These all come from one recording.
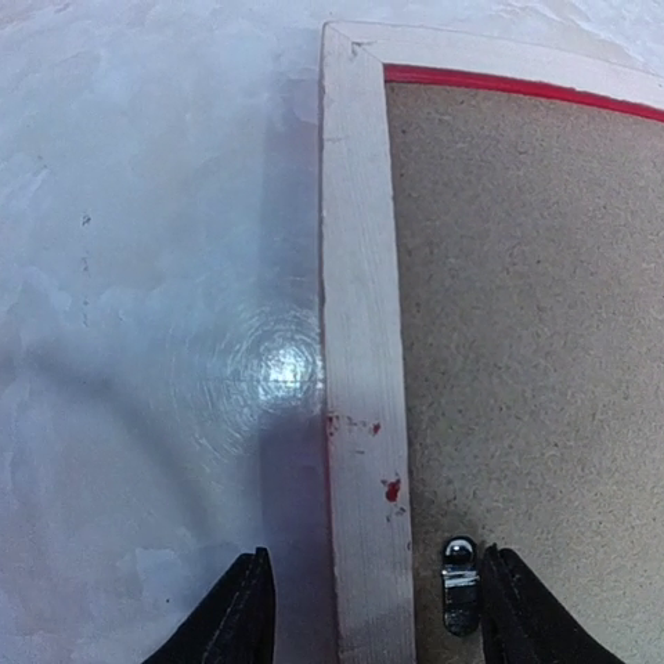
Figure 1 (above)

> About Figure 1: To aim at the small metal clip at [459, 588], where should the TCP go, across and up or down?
Right by 1.9cm, down by 0.6cm
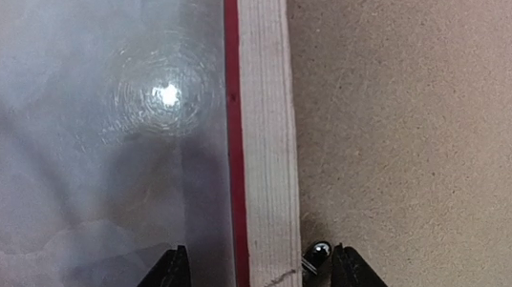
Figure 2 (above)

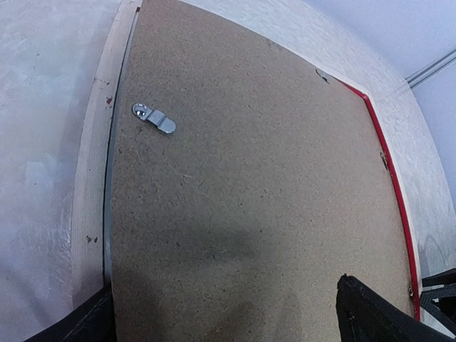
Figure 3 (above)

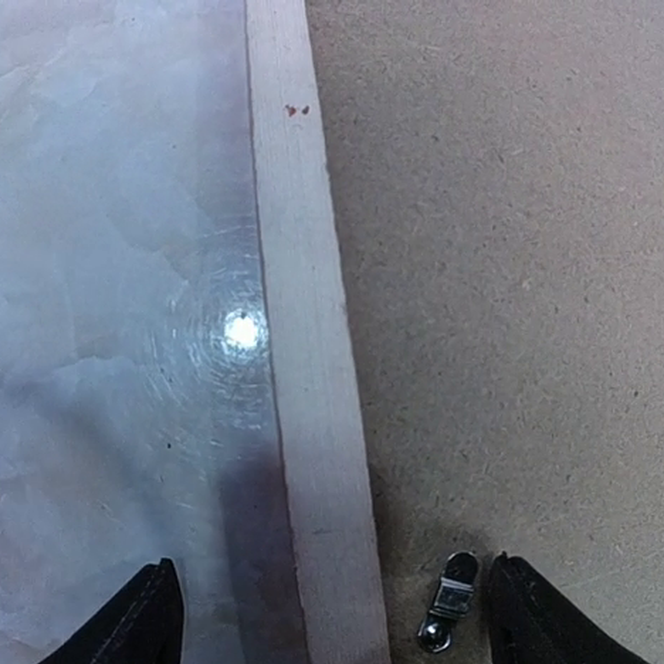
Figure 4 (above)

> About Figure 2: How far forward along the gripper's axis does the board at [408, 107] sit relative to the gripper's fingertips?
3.9cm
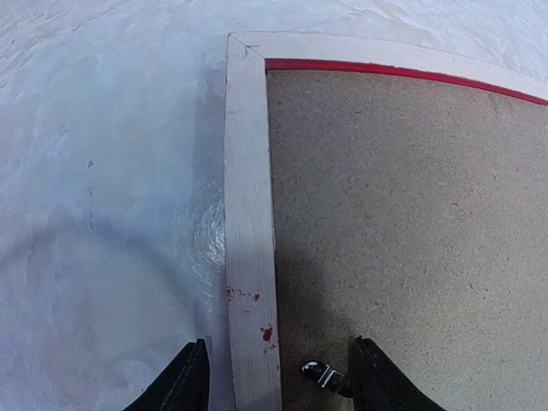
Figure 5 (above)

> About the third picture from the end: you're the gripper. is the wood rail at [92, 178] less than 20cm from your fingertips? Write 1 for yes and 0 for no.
1
